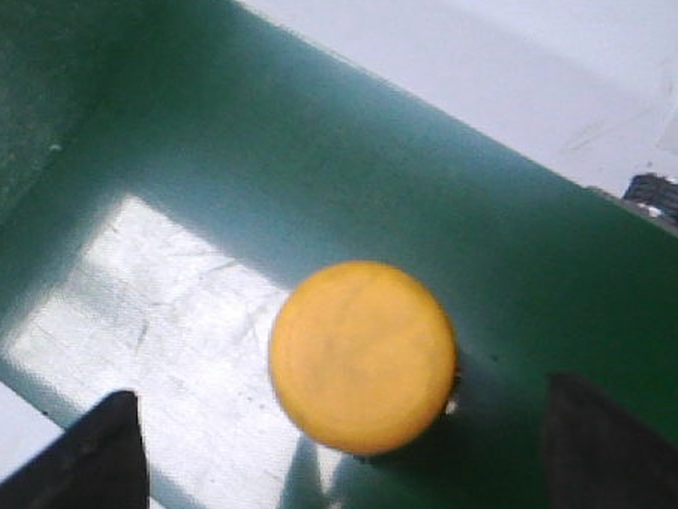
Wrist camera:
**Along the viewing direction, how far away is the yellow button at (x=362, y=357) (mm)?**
149 millimetres.

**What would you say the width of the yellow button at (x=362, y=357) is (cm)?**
4 centimetres.

